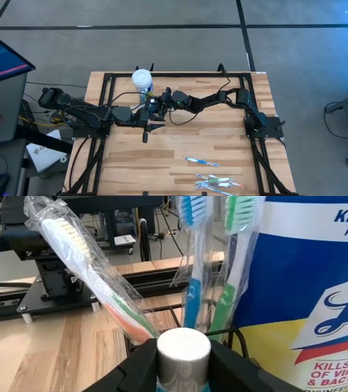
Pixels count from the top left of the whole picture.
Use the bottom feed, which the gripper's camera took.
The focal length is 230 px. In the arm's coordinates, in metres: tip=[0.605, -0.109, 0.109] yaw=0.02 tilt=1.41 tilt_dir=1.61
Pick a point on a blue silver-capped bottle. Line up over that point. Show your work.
Blue silver-capped bottle: pixel (182, 366)
Where the gripper would land: (181, 347)
Error right in the image: about -0.001 m
Error up in the image: about -0.020 m
Image right, in the arm's axes = (cos(yaw), sin(yaw)) = (cos(0.02), sin(0.02)) = (1.000, 0.020)
Image up, in the arm's axes = (-sin(yaw), cos(yaw)) = (-0.020, 1.000)
Move = error right * image right + error up * image up = -0.001 * (1.000, 0.020) + (-0.020) * (-0.020, 1.000) = (-0.001, -0.020) m
Goal = tip + move = (0.605, -0.109) + (-0.001, -0.020) = (0.604, -0.129) m
Distance to move = sqrt((-0.001)^2 + (-0.020)^2) = 0.02002 m
Already lined up (within 0.02 m)? 0.02002 >= 0.02, so no
